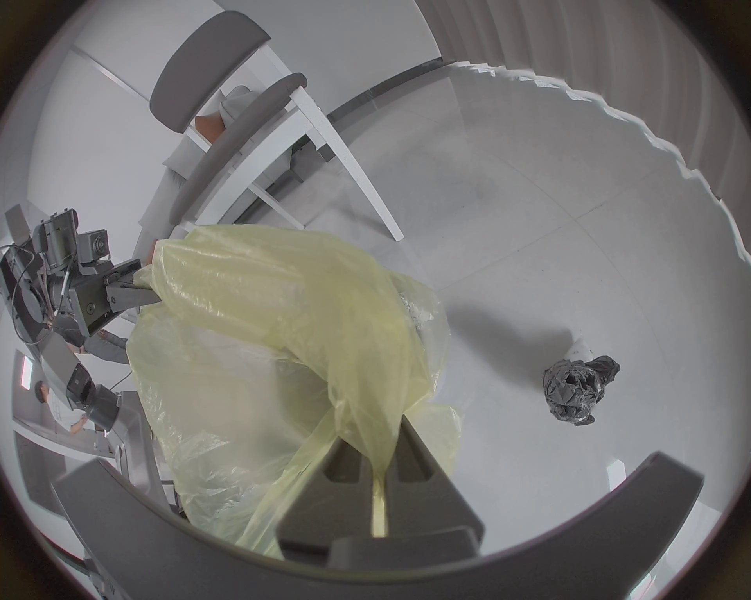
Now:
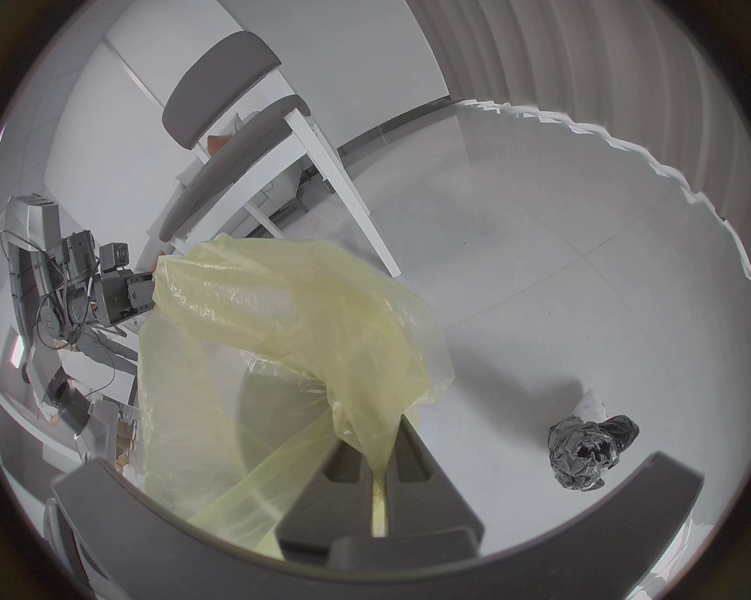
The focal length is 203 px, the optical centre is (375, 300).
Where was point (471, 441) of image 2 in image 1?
[475, 383]
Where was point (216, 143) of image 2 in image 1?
[208, 126]
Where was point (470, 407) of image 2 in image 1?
[473, 353]
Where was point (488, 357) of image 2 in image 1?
[487, 309]
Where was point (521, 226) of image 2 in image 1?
[516, 190]
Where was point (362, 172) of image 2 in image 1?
[355, 138]
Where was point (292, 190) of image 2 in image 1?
[286, 162]
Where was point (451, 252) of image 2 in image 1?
[451, 215]
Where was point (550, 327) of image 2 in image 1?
[542, 283]
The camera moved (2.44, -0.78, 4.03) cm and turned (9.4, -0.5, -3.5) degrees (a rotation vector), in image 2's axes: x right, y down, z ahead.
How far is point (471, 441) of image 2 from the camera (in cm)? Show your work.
Same point in image 1: (475, 383)
Lens distortion: too large to triangulate
Depth by eye ≈ 26.8 cm
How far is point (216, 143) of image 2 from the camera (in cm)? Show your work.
Same point in image 1: (208, 126)
Lens distortion: too large to triangulate
Depth by eye ≈ 65.1 cm
